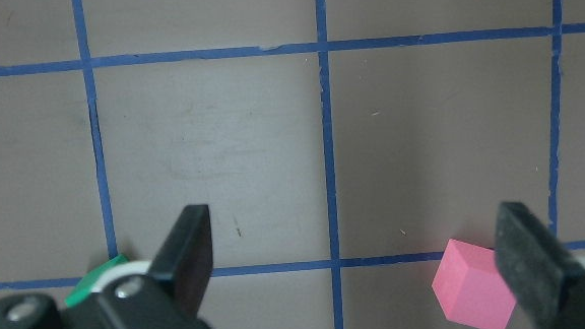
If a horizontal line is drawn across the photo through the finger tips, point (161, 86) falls above it.
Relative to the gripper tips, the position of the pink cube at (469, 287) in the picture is lower.
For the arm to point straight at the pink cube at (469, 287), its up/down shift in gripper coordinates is 202 mm down.
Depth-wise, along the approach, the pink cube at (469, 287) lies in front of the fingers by 265 mm.
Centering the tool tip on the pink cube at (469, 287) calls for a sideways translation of 128 mm to the right.
